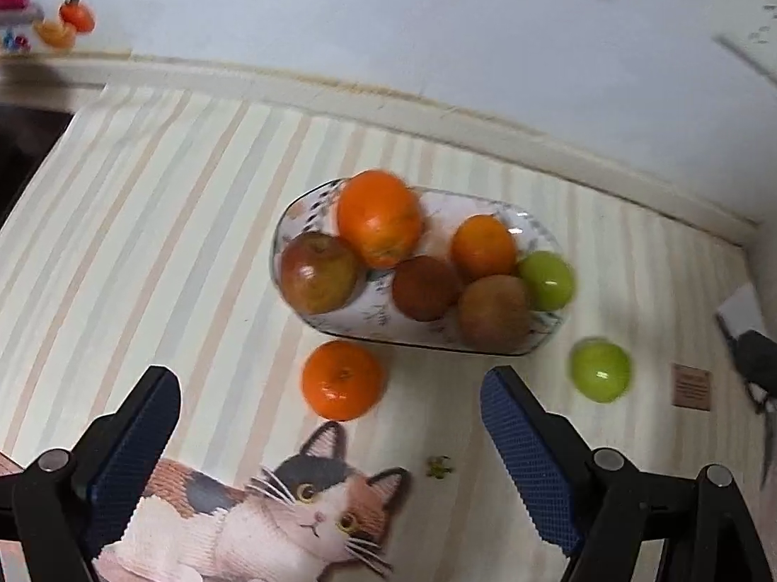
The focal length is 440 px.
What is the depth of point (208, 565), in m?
0.270
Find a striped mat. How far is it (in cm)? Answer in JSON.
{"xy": [112, 228], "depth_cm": 41.6}
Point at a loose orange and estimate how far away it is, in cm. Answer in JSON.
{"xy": [342, 380], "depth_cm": 30.6}
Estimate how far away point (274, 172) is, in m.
0.455
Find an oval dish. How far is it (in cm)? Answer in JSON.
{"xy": [285, 223], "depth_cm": 39.3}
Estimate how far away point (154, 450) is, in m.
0.092
